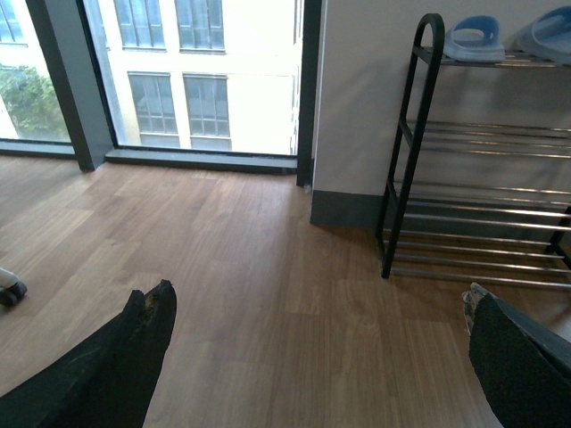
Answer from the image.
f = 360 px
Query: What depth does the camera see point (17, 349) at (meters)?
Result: 0.689 meters
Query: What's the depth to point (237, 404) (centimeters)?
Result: 60.5 centimeters
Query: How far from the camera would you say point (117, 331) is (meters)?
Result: 0.074 meters
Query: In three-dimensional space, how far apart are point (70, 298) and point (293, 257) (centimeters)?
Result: 52.6 centimeters
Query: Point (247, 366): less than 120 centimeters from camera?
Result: yes
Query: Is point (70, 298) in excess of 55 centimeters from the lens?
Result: yes
